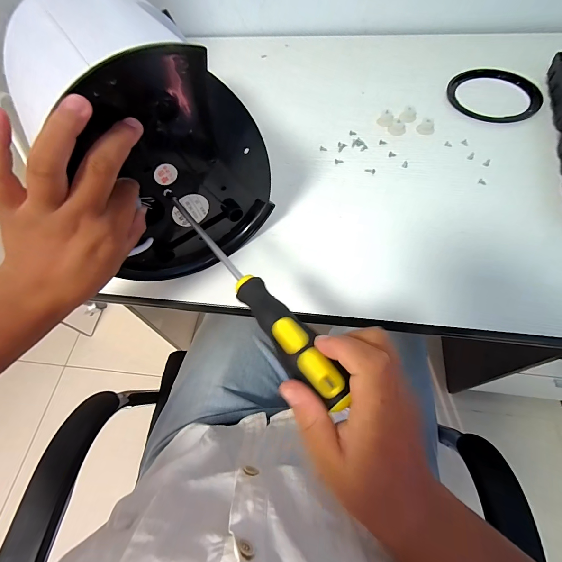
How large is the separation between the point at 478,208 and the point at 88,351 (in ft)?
4.21

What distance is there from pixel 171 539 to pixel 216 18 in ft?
2.65

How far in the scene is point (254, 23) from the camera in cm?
61.0

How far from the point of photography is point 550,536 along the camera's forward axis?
2.888 ft

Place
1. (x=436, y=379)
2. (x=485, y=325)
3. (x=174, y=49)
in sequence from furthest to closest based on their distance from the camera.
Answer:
(x=436, y=379)
(x=485, y=325)
(x=174, y=49)

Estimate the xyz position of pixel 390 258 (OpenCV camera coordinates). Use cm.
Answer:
(12.6, -2.6, 34.9)

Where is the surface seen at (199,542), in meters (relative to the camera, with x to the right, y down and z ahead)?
(-0.051, 0.163, 0.189)

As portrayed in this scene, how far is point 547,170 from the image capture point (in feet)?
1.34

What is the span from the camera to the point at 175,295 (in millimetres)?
377

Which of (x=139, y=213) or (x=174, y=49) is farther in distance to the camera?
(x=139, y=213)

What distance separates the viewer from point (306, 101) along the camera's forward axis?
502mm

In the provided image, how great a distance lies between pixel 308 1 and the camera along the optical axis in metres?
0.58

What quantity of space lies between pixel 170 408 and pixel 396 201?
43.0 cm

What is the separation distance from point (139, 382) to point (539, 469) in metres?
1.39

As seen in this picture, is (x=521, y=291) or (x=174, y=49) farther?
(x=521, y=291)

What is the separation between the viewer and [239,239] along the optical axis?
363mm

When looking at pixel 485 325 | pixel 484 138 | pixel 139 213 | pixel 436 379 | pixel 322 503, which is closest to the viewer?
pixel 322 503

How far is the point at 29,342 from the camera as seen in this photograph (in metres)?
0.22

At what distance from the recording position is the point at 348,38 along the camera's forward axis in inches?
24.42

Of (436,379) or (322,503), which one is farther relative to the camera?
(436,379)

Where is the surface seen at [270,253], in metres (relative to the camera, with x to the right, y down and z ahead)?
(-0.012, -0.033, 0.365)

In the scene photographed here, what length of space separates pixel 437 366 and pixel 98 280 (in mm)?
1103

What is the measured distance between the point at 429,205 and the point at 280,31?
520 mm
